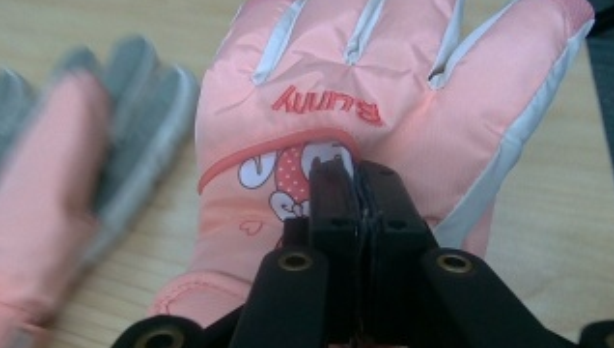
- How far away does point <493, 43> sit from the point where this was shot? In cm, please. Leave out the unit.
= 13.4
- Please tell me whether point <487, 347> or point <228, 99> is farther from the camera.
= point <228, 99>
- What depth does the camera see point <479, 115> at? In cm, please. Leave out the unit.
= 12.2
